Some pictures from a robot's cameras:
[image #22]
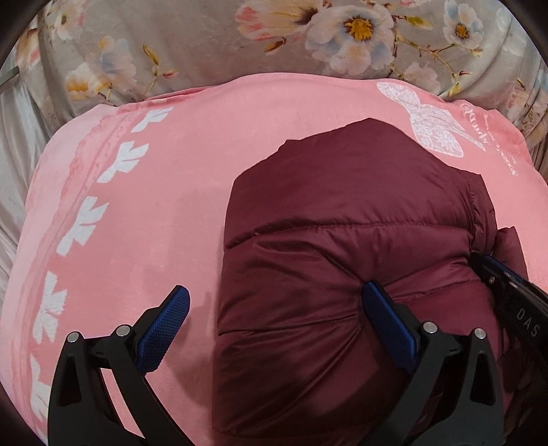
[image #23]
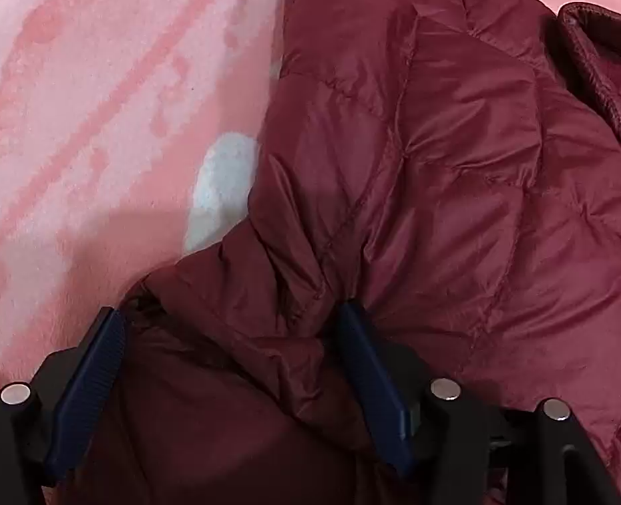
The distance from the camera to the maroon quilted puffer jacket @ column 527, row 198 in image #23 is 5.6 inches.
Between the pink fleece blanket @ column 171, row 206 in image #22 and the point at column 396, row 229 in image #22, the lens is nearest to the point at column 396, row 229 in image #22.
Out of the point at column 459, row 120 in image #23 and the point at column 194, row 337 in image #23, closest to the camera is the point at column 194, row 337 in image #23.
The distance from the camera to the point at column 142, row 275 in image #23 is 4.8 inches.
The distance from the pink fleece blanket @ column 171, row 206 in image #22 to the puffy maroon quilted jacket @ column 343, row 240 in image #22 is 8.2 inches.
